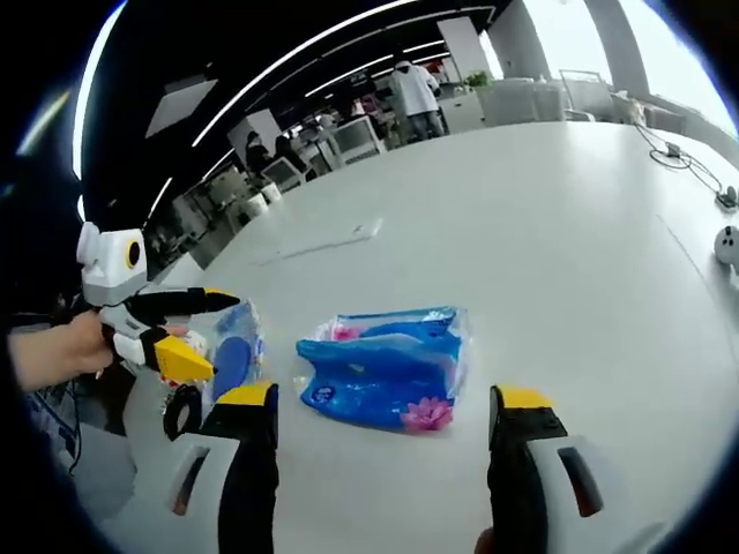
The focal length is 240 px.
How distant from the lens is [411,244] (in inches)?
12.64

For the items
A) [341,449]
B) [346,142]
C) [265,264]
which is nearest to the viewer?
[341,449]

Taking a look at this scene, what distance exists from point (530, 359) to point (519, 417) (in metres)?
0.108

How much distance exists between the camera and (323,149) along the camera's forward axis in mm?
3184

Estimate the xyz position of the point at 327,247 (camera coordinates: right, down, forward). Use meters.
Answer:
(-0.093, -0.058, 0.414)

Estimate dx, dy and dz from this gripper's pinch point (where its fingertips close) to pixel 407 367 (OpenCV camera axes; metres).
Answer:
(0.008, 0.008, 0.042)

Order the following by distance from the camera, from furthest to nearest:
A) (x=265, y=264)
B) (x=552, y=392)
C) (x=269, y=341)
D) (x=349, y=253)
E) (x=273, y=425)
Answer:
1. (x=265, y=264)
2. (x=349, y=253)
3. (x=269, y=341)
4. (x=552, y=392)
5. (x=273, y=425)

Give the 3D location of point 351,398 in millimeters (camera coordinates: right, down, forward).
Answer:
(-24, 94, 178)

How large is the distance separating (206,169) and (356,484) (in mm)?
5821

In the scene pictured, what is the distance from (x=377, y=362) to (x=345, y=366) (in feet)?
0.094

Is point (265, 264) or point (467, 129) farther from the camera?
point (467, 129)

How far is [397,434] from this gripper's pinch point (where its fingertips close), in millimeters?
63

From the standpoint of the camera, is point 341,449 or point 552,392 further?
point 341,449

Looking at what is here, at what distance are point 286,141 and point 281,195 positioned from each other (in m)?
2.226

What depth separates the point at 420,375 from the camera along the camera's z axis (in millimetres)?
166

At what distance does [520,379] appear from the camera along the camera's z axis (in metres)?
0.146

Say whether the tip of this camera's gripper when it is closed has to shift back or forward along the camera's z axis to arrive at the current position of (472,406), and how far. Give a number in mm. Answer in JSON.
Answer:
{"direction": "forward", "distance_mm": 20}

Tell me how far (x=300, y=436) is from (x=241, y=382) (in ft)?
0.386

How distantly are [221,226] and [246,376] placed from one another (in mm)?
4903

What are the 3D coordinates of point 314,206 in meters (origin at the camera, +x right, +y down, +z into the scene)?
(-0.185, -0.209, 0.639)

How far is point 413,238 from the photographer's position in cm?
32.7

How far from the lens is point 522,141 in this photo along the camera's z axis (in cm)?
47.4

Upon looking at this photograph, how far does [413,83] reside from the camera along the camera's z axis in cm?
181.9

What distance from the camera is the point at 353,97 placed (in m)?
2.428

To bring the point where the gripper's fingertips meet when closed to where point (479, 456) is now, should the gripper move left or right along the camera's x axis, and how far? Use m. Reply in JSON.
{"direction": "right", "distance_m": 0.053}

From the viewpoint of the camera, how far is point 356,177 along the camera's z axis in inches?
27.68
